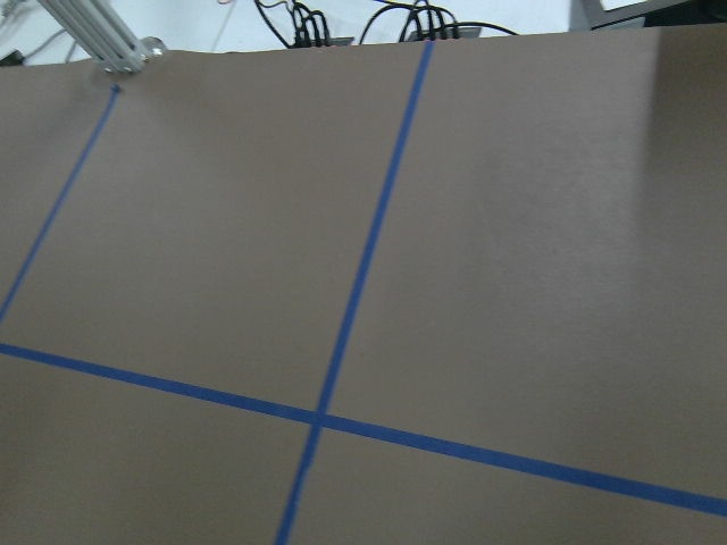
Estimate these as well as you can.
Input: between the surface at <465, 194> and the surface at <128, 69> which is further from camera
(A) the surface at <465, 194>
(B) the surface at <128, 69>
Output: B
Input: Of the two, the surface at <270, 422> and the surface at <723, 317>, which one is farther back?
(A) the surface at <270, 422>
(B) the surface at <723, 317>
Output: A
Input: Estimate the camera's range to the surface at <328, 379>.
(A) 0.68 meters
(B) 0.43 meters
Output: B
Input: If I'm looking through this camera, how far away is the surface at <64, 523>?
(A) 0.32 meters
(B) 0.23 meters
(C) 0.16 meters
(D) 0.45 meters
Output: D
